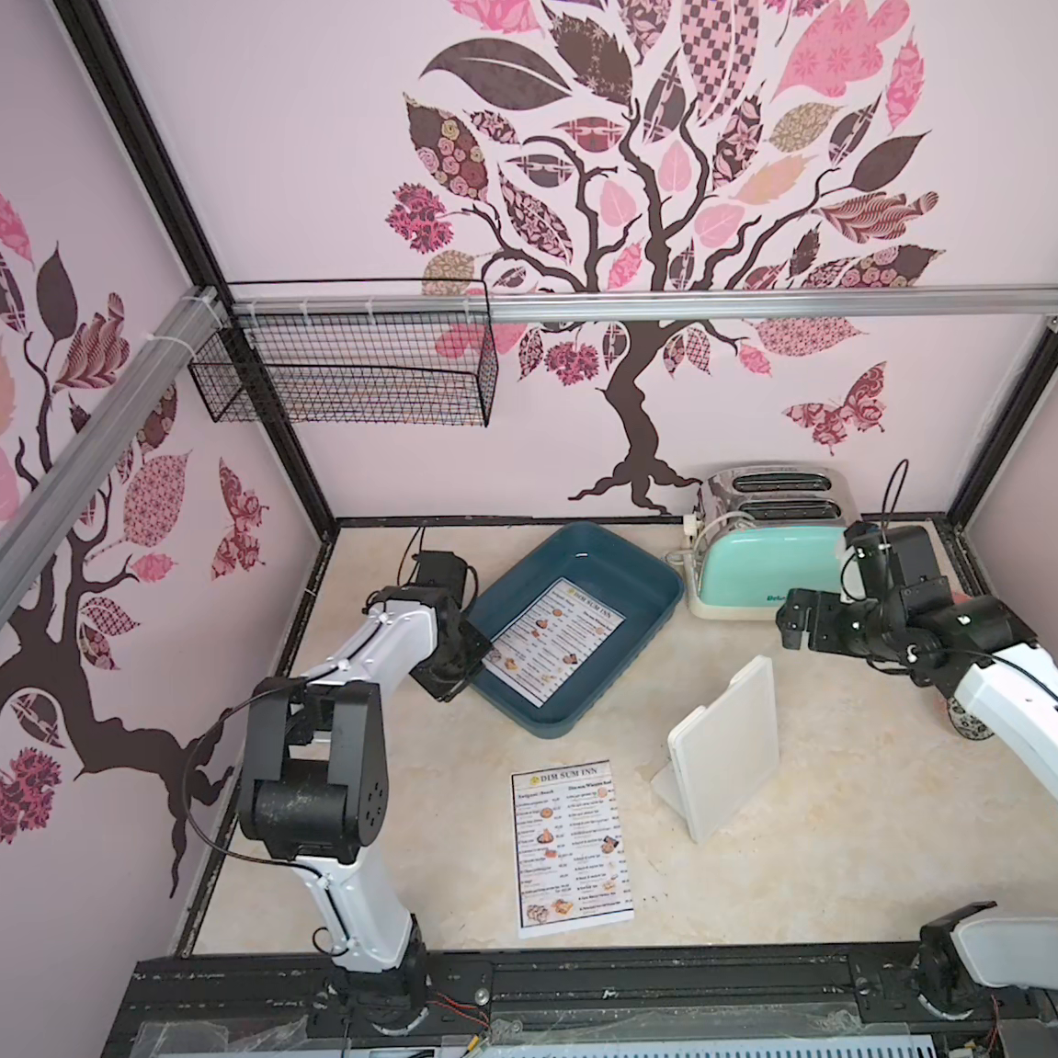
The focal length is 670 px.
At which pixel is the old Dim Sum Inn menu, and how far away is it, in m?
(569, 839), 0.871 m
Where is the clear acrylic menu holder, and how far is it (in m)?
(722, 754), 0.755 m
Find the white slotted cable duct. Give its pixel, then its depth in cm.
(920, 1055), 71.9 cm
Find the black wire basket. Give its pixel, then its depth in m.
(343, 356), 0.967 m
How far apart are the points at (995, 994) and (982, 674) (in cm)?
42.0
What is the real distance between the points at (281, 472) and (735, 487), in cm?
76.0
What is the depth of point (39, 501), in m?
0.633
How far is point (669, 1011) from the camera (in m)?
0.744
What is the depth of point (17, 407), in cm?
62.9
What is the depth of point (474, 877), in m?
0.841
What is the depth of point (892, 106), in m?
0.782
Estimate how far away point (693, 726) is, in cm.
74.4
